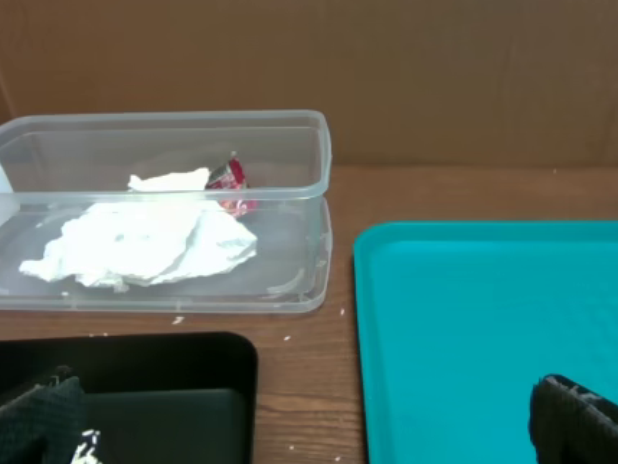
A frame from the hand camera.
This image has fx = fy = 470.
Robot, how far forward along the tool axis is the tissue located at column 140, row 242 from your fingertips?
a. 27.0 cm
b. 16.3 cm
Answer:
a.
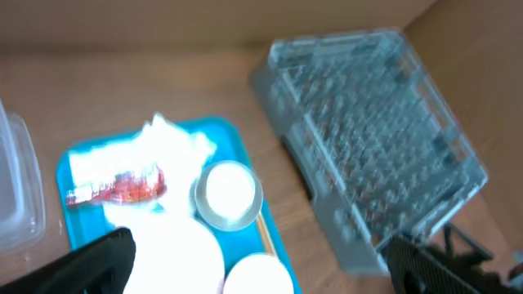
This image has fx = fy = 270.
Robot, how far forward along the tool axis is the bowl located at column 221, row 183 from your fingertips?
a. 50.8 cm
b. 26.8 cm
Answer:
b.
